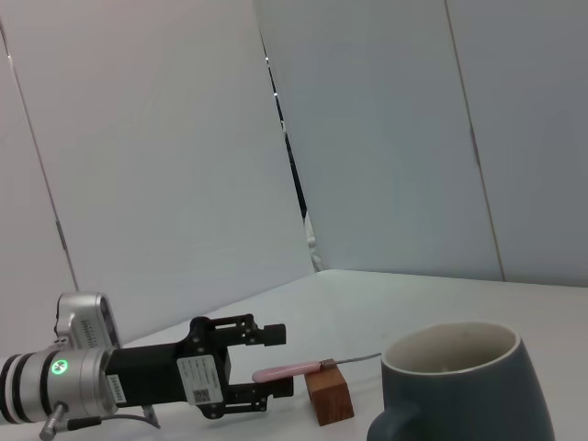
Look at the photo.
Question: Checking: how far is the spot at (552, 165) from the spot at (353, 424), in meters? A rough figure will do.
Answer: Approximately 0.39 m.

Question: How much farther into the scene does the spot at (306, 243) lie than the spot at (382, 169), in meters? A rough figure will do.
Answer: Looks like 0.20 m.

Question: What's the camera's distance to the spot at (251, 180), in meters? A rough figure will do.
Answer: 1.04 m from the camera.

Question: Range to the spot at (353, 424), in meters? A rough figure will do.
Answer: Roughly 0.44 m.

Question: What's the z-distance of the spot at (12, 160) from the camera, in meters? A rough figure will do.
Answer: It's 0.83 m away.

Question: the spot at (552, 165) vs the spot at (62, 378), which is further away
Answer: Farther: the spot at (552, 165)

Question: Roughly how far is the spot at (382, 169) from the spot at (12, 160) in the actual scene, in meters? A rough figure will do.
Answer: Around 0.56 m, point to point.

